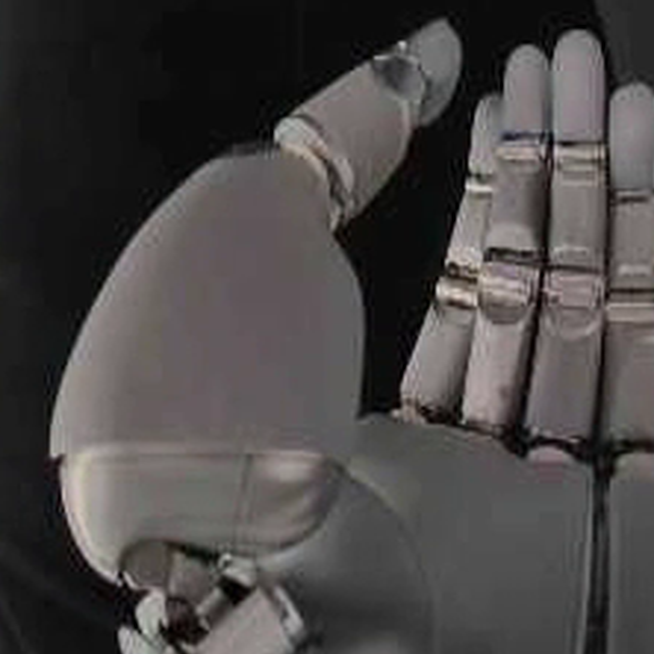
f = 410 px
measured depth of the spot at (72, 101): 0.836 m
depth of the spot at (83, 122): 0.821 m
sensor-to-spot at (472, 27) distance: 0.533 m
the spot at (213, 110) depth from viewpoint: 0.693 m
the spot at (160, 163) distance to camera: 0.739 m
